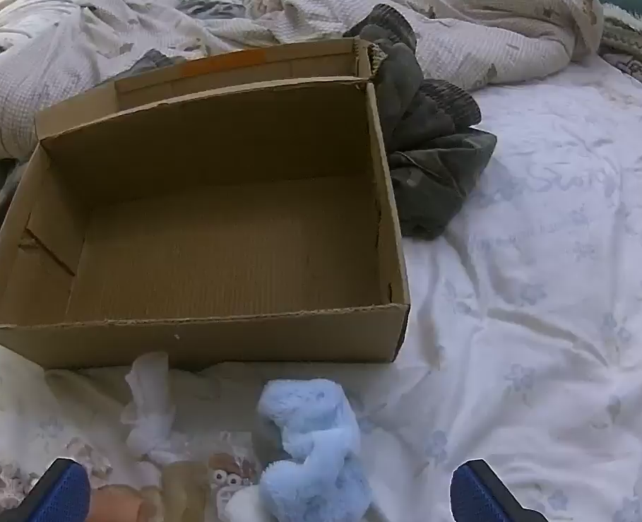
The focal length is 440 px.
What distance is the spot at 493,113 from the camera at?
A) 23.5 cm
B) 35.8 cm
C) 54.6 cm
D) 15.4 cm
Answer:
C)
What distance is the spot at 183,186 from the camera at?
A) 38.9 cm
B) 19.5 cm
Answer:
A)
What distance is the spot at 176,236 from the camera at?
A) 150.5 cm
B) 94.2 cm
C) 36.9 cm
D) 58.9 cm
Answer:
C)
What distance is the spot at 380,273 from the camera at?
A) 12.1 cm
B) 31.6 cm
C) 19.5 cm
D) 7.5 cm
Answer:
B)
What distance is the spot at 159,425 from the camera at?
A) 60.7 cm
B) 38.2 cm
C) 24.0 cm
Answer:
C)
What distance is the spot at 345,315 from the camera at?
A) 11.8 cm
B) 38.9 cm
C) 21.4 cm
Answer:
C)
